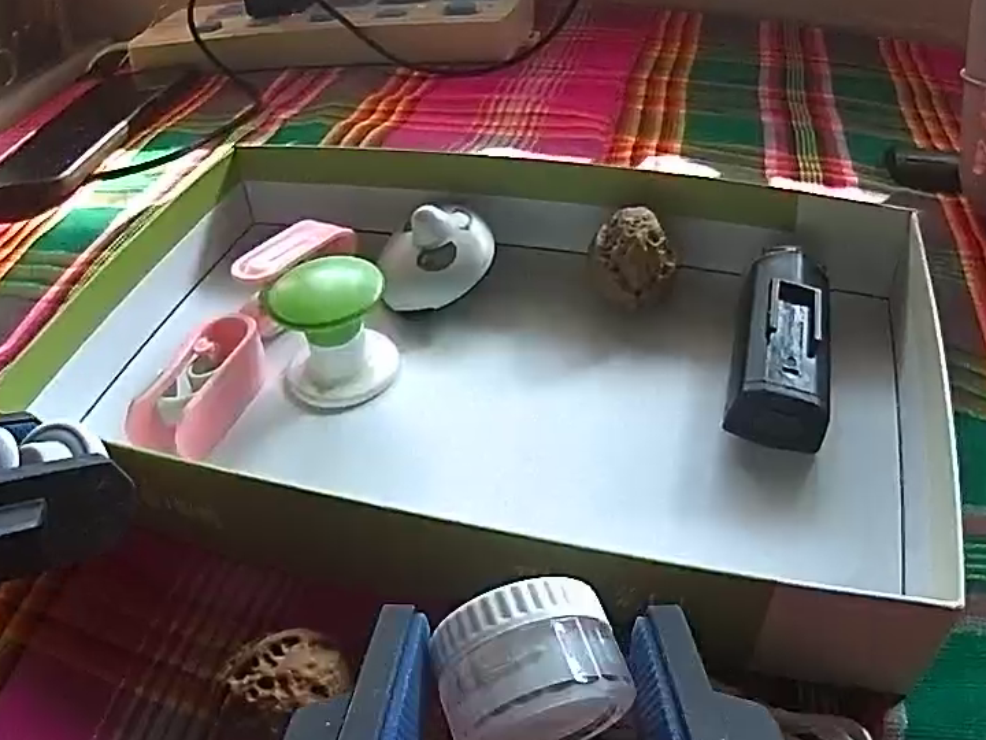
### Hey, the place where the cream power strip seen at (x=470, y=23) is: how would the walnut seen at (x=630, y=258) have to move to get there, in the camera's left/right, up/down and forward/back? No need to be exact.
Left: 6 centimetres, then up: 17 centimetres, then forward: 18 centimetres.

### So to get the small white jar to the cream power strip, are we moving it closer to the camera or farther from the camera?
Farther.

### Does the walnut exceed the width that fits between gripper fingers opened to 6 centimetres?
No.

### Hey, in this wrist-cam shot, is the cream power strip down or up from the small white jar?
Up.

